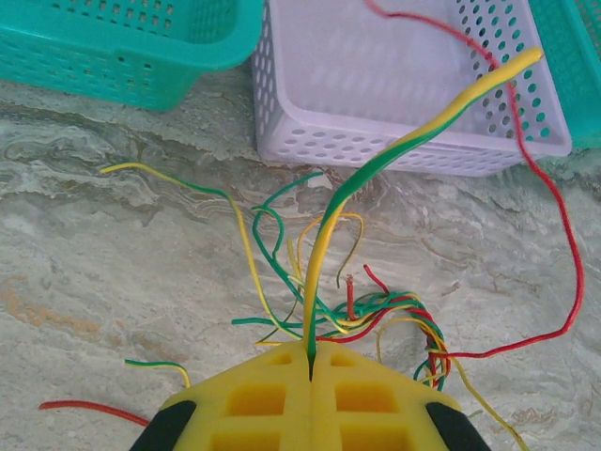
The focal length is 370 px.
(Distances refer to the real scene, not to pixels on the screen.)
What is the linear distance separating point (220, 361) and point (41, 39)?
19.0cm

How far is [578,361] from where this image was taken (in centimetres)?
34.9

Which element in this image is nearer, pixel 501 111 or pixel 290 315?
pixel 290 315

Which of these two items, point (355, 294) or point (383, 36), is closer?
point (355, 294)

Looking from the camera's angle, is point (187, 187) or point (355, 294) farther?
point (355, 294)

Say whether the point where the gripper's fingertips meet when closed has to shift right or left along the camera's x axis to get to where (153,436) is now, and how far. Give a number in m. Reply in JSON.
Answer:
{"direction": "left", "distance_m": 0.024}

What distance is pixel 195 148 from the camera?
26.7 centimetres

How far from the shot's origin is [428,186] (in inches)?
13.38

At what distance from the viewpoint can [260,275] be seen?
0.848 ft

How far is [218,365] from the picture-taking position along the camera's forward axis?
0.763 ft

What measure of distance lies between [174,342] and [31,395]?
2.95 inches

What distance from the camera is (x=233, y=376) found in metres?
0.073

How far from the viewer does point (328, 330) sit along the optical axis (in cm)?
26.6

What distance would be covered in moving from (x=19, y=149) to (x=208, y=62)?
0.145 m

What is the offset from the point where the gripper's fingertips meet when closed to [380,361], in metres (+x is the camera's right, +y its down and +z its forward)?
(0.055, 0.066, 0.181)

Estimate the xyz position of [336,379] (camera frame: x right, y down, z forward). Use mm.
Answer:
(6, 30, 72)

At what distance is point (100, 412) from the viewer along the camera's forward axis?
203 millimetres

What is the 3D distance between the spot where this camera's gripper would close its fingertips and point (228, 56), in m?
0.146

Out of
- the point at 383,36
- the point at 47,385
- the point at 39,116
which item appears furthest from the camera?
the point at 383,36

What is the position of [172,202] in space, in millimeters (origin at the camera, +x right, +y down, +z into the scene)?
(-90, -16, 250)

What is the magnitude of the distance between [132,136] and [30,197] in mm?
72

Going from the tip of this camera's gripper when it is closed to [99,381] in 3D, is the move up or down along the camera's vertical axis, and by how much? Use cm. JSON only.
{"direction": "down", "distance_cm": 5.3}

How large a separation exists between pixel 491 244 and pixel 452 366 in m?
0.125

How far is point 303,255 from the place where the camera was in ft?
0.901

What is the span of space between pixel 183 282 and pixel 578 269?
396 mm

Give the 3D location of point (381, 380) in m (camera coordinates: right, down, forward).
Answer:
(0.015, 0.030, 0.071)

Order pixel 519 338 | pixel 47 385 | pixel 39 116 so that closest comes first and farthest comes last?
1. pixel 47 385
2. pixel 39 116
3. pixel 519 338
